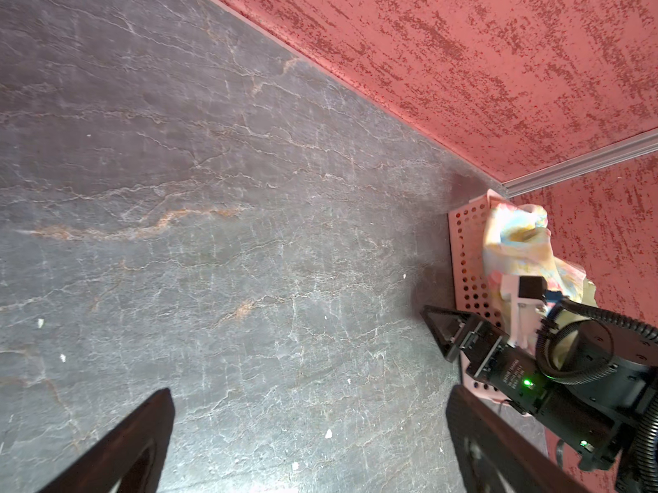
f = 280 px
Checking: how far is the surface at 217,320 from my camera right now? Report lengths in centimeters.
roughly 26.9 cm
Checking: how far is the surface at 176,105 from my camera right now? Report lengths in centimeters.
roughly 28.3 cm
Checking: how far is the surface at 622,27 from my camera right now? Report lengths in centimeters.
roughly 40.9 cm
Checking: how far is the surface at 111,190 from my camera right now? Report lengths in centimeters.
roughly 23.4 cm
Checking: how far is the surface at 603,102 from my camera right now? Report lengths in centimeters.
roughly 54.3 cm
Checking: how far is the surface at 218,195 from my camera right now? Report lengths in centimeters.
roughly 29.3 cm
